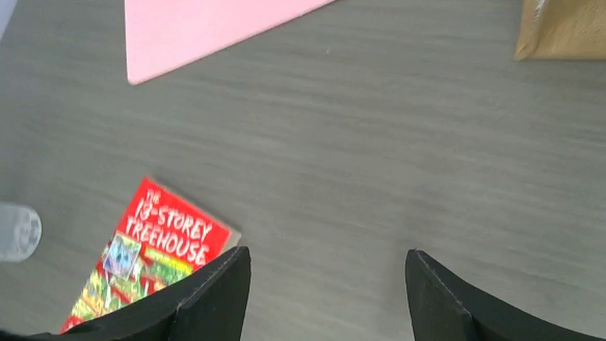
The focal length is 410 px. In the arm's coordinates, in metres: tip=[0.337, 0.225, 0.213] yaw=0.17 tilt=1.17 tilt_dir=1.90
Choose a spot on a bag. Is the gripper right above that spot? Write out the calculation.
Bag: pixel (587, 9)
Spot straight below the gripper: (413, 294)
Gap right in the picture: about 0.140 m
Gap up in the picture: about 0.191 m
Picture right, in the arm's axes = (cos(yaw), sin(yaw)) = (cos(0.17), sin(0.17)) = (0.986, 0.169)
Picture up, in the arm's axes = (-sin(yaw), cos(yaw)) = (-0.169, 0.986)
Move = gap right * picture right + gap up * picture up = 0.140 * (0.986, 0.169) + 0.191 * (-0.169, 0.986) = (0.106, 0.212) m
New position = tip + move = (0.337, 0.225) + (0.106, 0.212) = (0.443, 0.437) m
Length of the move = sqrt(0.106^2 + 0.212^2) = 0.237 m
Lined up (within 0.02 m)? 0.237 >= 0.02, so no
